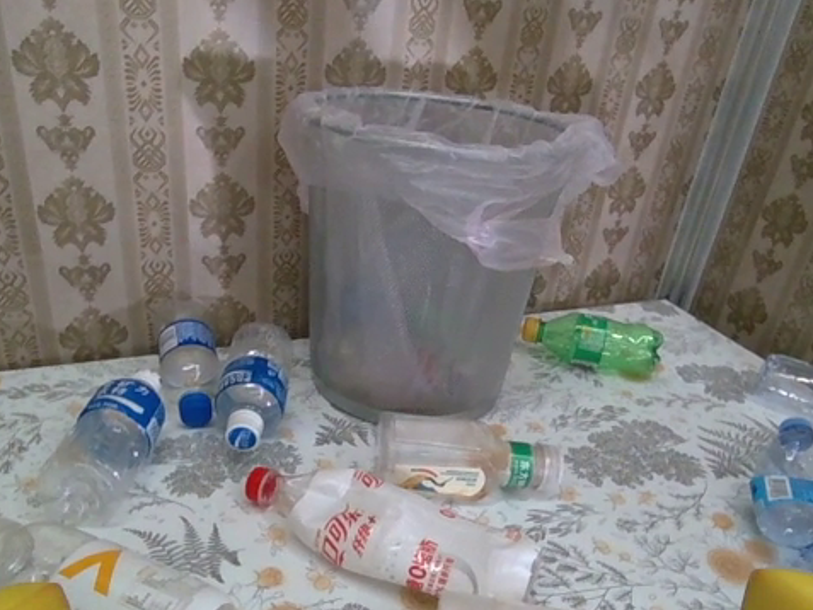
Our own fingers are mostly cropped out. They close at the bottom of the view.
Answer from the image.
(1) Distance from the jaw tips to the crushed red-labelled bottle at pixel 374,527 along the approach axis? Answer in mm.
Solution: 314 mm
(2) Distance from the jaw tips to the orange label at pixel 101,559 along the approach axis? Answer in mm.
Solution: 239 mm
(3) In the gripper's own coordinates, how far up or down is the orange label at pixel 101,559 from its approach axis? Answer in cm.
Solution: 20.9 cm down
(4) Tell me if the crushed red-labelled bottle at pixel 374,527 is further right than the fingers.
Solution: no
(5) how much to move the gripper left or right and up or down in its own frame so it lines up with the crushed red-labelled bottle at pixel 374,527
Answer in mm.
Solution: 14 mm to the left, 245 mm down
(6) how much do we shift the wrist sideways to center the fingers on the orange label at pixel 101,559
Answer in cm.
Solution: 17.7 cm to the left
